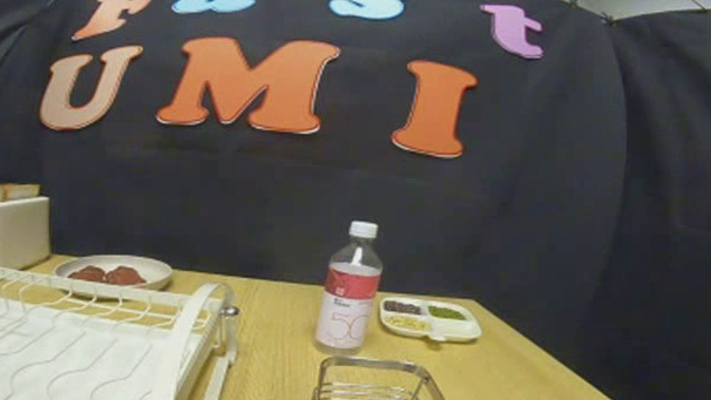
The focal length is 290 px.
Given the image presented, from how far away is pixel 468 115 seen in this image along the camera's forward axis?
29.89 inches

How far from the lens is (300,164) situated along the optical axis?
68.3 cm

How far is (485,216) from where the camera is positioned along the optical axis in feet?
2.482

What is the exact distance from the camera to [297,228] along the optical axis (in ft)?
2.192

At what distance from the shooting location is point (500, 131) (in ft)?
2.530

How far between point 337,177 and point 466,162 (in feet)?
1.063

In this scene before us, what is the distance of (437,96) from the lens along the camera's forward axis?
0.749 metres

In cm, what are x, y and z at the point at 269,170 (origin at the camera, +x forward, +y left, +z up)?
(67.1, 18.8, 7.3)

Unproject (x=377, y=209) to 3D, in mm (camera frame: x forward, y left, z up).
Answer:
(704, -50, -21)

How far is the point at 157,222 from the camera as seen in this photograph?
615 mm

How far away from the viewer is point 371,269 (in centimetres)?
35.4

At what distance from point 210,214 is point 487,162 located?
2.235ft

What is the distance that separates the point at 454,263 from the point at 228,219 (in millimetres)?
558

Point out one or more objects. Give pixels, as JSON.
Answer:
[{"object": "white dish rack", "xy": [29, 351]}]

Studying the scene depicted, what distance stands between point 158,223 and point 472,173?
76.1 centimetres
